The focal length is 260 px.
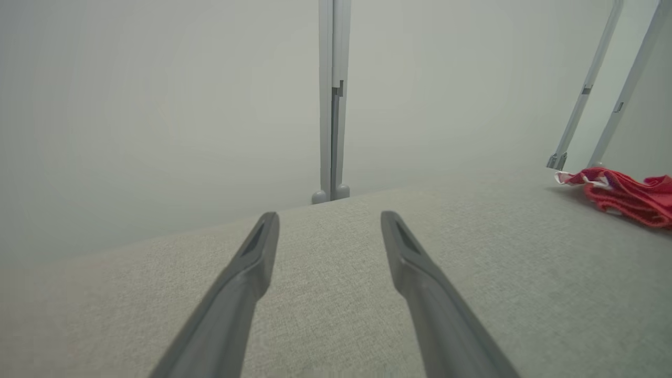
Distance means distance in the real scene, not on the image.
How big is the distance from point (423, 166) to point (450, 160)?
0.106 metres

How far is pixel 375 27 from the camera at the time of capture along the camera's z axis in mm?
552

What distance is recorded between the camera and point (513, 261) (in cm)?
24.7

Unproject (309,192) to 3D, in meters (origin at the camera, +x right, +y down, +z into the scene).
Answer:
(-0.067, -0.025, 0.671)

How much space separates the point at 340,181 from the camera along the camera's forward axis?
709 millimetres

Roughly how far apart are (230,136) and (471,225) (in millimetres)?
471

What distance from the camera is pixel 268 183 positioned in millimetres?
611

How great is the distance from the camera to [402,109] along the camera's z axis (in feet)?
2.220

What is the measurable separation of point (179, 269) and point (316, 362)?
164mm

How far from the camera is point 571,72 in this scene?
0.867 m

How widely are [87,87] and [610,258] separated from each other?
2.476 ft

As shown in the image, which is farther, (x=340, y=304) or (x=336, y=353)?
(x=340, y=304)

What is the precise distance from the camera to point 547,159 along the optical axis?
3.444 ft

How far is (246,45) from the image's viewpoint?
18.51 inches

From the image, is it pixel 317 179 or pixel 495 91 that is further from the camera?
pixel 495 91

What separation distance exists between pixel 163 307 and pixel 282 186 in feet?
1.462

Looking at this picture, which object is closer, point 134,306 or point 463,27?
point 134,306

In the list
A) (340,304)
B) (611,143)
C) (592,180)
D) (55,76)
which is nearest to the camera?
(340,304)

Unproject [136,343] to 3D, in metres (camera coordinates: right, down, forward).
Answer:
(-0.139, 0.099, 0.174)

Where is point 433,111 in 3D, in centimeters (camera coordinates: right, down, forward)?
(27.5, -25.5, 71.6)

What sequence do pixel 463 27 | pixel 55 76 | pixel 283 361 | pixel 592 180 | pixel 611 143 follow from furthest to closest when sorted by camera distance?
pixel 611 143
pixel 463 27
pixel 55 76
pixel 592 180
pixel 283 361

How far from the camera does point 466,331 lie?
0.188 ft

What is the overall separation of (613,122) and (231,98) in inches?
50.13
